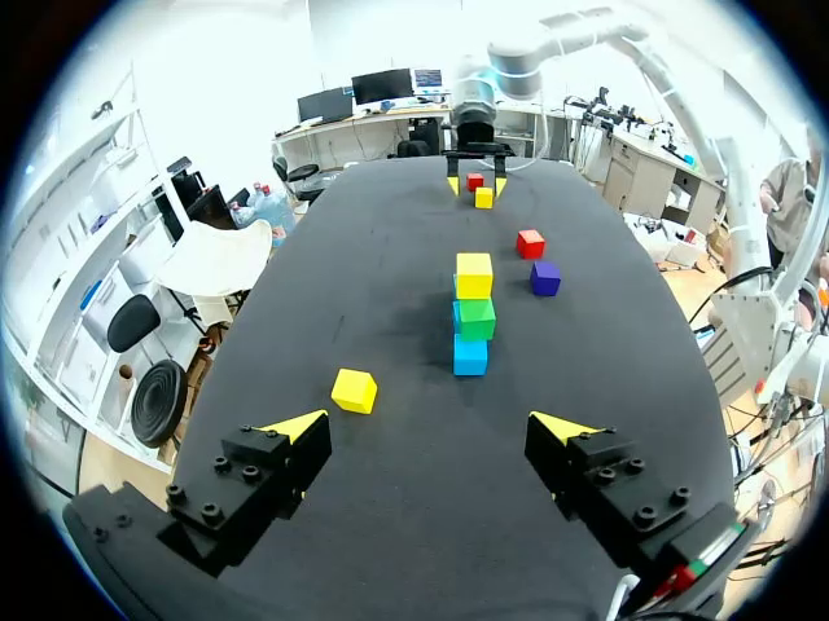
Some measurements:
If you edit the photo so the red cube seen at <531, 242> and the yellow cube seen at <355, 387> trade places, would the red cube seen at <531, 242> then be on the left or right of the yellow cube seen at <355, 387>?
Left
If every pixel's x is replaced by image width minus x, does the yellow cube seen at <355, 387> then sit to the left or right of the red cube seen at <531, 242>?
Right
